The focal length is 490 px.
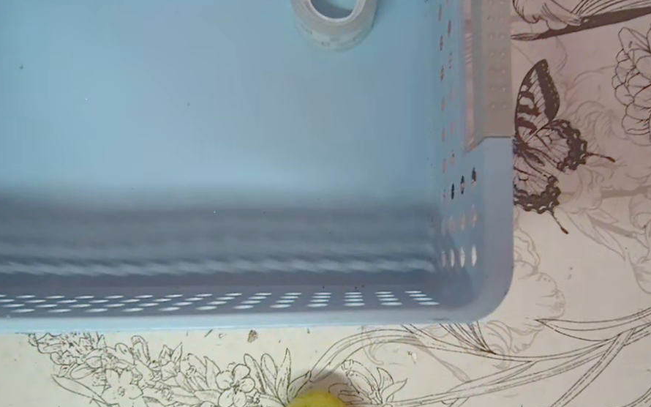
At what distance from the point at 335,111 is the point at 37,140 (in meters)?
0.166

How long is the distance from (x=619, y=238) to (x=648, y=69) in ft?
0.294

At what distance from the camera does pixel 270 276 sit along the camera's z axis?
266 mm

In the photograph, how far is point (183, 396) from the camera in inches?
10.32

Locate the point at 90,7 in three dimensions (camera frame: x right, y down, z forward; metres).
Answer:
(-0.131, -0.101, 0.291)

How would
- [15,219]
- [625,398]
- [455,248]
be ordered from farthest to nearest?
1. [15,219]
2. [625,398]
3. [455,248]

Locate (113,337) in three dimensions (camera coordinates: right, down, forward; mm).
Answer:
(-115, 69, 268)

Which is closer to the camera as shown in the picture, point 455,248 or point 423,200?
point 455,248

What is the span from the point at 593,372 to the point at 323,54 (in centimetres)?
21.8

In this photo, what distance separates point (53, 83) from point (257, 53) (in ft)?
0.377

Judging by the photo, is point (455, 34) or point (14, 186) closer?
point (455, 34)

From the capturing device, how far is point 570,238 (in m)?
0.263

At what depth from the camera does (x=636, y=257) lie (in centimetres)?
26.0

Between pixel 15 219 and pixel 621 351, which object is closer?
pixel 621 351

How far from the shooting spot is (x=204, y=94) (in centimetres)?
28.1

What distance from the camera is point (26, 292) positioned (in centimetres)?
27.1

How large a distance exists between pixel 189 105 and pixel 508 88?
0.171m

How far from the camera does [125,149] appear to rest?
0.917 feet

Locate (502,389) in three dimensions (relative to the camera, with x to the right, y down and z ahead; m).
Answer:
(0.095, 0.094, 0.254)

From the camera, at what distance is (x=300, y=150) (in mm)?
275

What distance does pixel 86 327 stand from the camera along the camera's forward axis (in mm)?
184

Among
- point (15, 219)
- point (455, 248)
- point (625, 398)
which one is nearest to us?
point (455, 248)

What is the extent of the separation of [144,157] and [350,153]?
0.373ft
